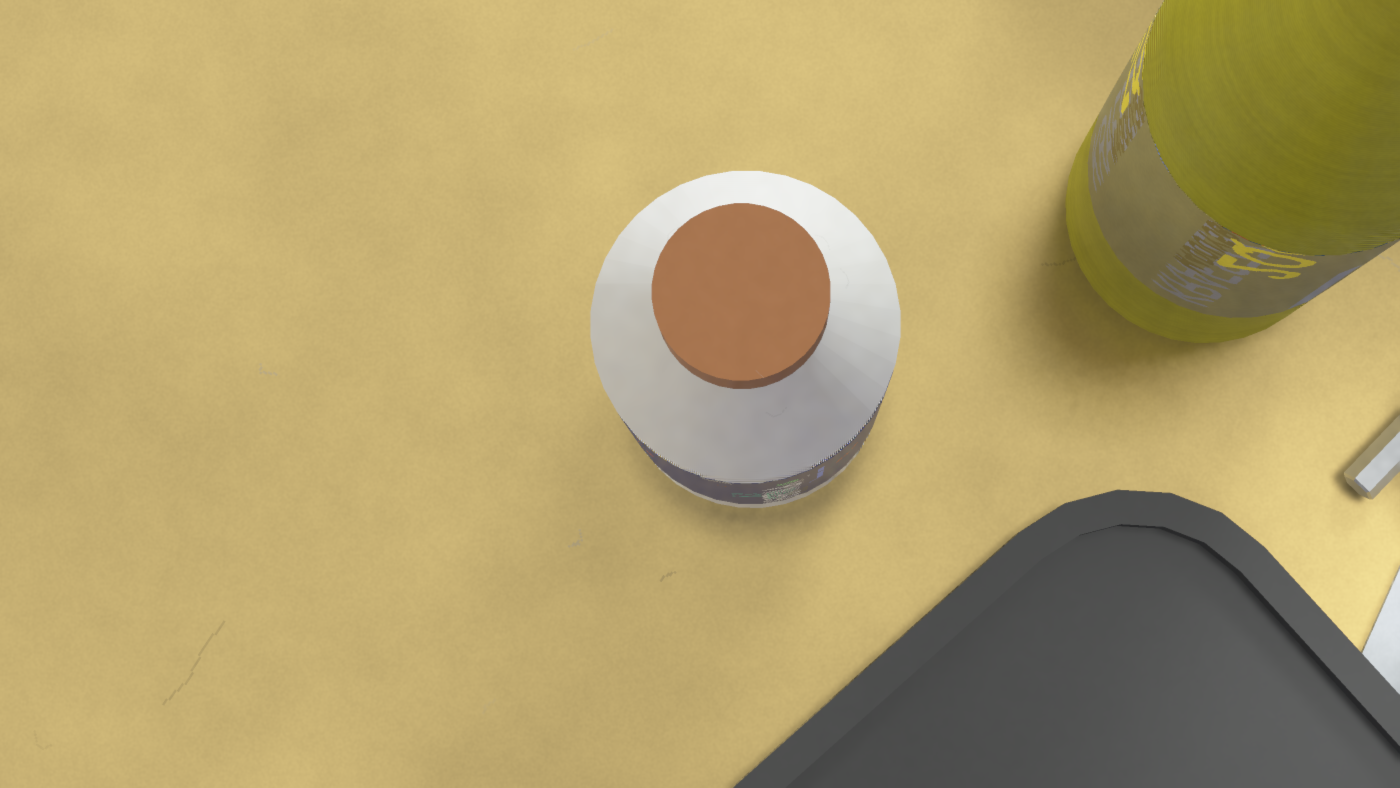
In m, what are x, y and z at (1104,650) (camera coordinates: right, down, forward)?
(0.086, 0.055, 0.511)

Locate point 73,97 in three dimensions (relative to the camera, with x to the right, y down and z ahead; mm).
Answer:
(-141, -67, 537)

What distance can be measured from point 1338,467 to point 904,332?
9.8cm

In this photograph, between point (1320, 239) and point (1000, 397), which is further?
point (1000, 397)

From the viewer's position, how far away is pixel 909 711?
1.677 feet

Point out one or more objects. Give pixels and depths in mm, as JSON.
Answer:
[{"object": "bottle", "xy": [746, 336], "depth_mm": 398}]

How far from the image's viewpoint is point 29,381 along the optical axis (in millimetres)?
531

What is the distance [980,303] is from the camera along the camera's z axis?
1.722ft

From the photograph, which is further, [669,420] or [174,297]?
[174,297]

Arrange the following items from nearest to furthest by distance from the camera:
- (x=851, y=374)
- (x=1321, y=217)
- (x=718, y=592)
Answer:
1. (x=1321, y=217)
2. (x=851, y=374)
3. (x=718, y=592)

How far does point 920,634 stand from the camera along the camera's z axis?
19.91 inches

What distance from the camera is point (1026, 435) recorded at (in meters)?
0.52

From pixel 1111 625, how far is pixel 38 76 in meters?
0.27

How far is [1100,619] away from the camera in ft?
1.68

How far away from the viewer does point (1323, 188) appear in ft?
1.23

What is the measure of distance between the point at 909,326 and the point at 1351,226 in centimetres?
15.3

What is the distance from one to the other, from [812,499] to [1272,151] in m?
0.17

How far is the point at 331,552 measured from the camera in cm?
52.4
